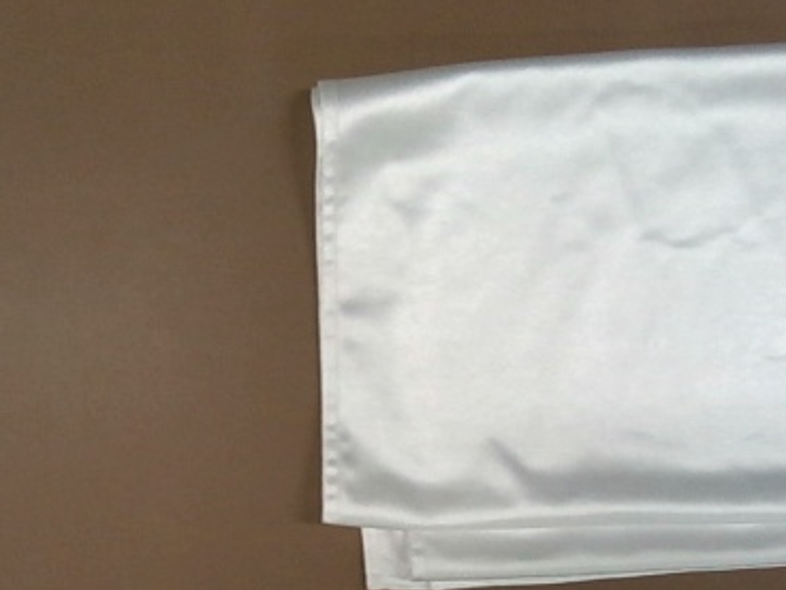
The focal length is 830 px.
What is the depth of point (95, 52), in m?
0.587
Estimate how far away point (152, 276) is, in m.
0.591
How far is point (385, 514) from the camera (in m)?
0.577
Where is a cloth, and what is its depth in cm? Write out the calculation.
Position in the image: (637, 287)
Opposite edges: (623, 53), (656, 571)
Size in the image = sqrt((656 - 623)**2 + (571 - 53)**2) = 519 px
Physical size ~ 35.9 cm
Distance = focal length * physical size / size in the image = 830 * 35.9 / 519 = 57.4 cm
